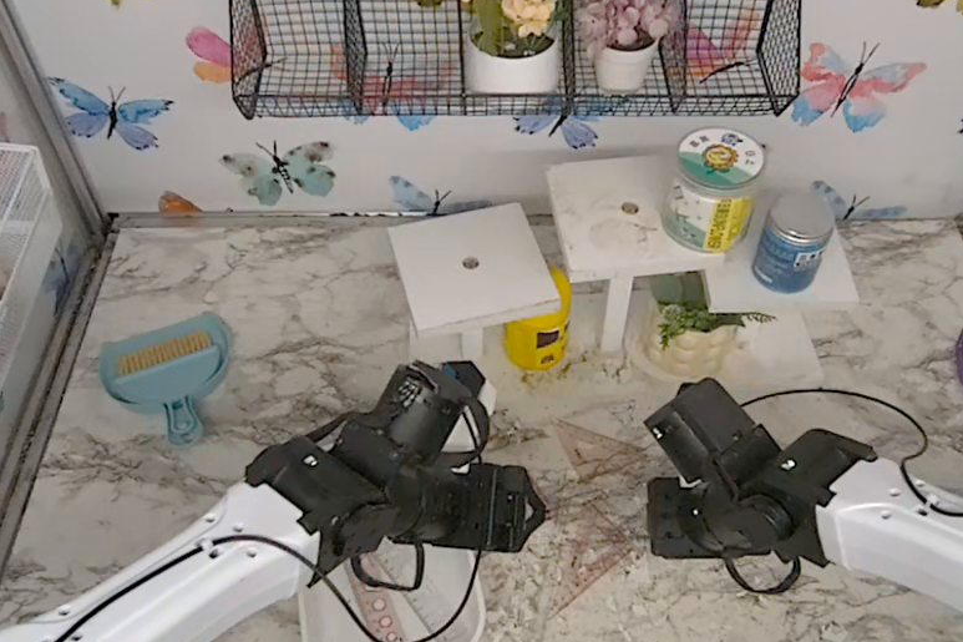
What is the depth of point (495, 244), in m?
0.991
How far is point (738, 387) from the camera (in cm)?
106.9
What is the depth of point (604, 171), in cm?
96.2
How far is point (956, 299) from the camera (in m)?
1.157
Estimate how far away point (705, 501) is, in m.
0.730
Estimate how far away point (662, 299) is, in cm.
101.8
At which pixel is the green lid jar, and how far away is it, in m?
(710, 202), 0.840 m
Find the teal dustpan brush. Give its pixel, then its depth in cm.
(152, 372), 106.5 cm
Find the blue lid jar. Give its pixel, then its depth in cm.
(787, 252), 90.3 cm
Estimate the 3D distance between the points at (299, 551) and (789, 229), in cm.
56.9
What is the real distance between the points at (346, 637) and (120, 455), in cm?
33.0
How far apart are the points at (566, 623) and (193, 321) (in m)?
0.568
